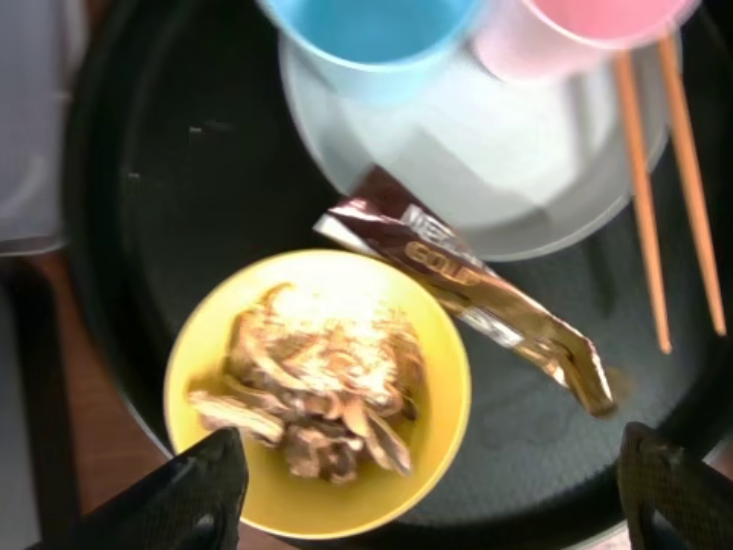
Which one's closer to my fingers, the round black tray @ <199, 193> or the gold-brown wrapper @ <382, 223>?

gold-brown wrapper

For the TCP to reach the blue cup @ <396, 52>, what translation is needed in the TCP frame (centimetres)? Number only. Use signs: + is right and down and forward.

(-1.3, -6.7, 10.7)

